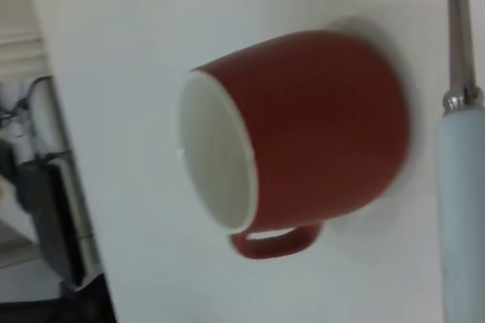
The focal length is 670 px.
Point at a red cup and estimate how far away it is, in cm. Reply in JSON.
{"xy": [293, 120], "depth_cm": 28.8}
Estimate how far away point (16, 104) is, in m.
1.569
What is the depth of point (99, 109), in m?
0.760
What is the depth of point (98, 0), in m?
0.660
